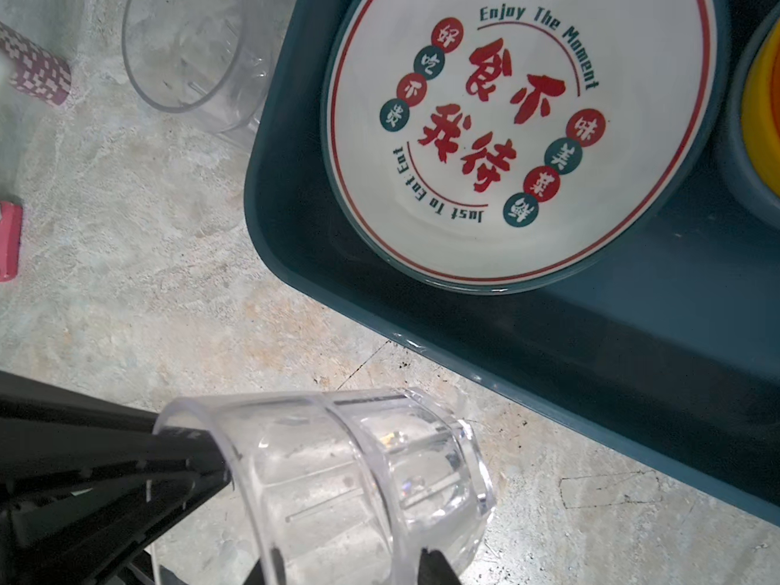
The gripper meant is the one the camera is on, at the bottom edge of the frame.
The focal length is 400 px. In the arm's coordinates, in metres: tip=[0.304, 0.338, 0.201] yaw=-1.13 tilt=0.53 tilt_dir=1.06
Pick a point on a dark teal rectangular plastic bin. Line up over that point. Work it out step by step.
Dark teal rectangular plastic bin: at (684, 427)
Spot straight below the gripper: (432, 411)
Gap right in the picture ~ 0.141 m
Gap up in the picture ~ 0.002 m
Picture right, in the arm's axes = (cos(yaw), sin(yaw)) = (cos(-1.13), sin(-1.13)) = (0.427, -0.904)
Picture up, in the arm's axes = (-sin(yaw), cos(yaw)) = (0.904, 0.427)
Move = gap right * picture right + gap up * picture up = 0.141 * (0.427, -0.904) + 0.002 * (0.904, 0.427) = (0.062, -0.127) m
Target = tip + move = (0.304, 0.338) + (0.062, -0.127) = (0.366, 0.211) m
Length of the move = sqrt(0.062**2 + (-0.127)**2) = 0.141 m
Lined up to begin with (within 0.02 m)? 0.141 >= 0.02, so no
